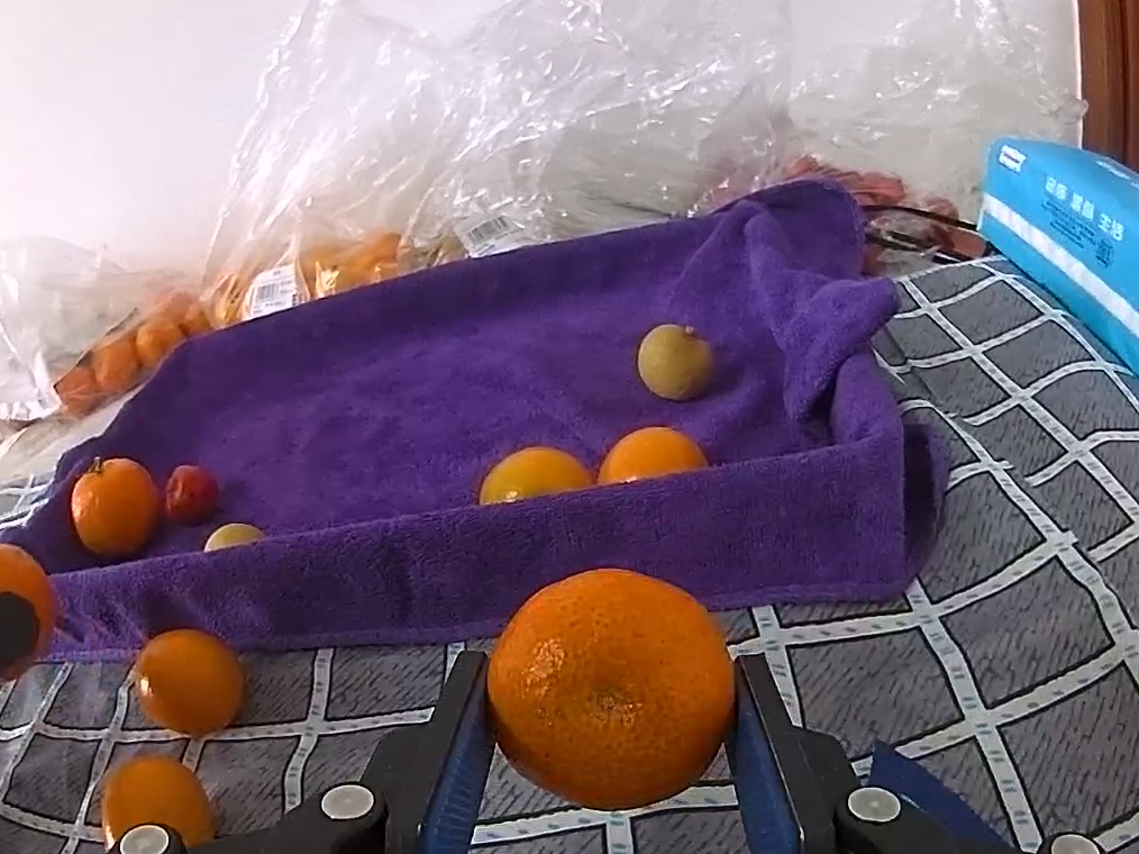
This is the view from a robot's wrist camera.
Shifting the yellowish fruit located at <675, 362> onto where the small red fruit located at <189, 489> is means going, along the camera's axes, 194 millimeters to the left, 45 millimeters down and 2 millimeters back.
Carrying the yellowish fruit located at <675, 362> to the purple towel located at <351, 424> means a horizontal move to the left in the frame.
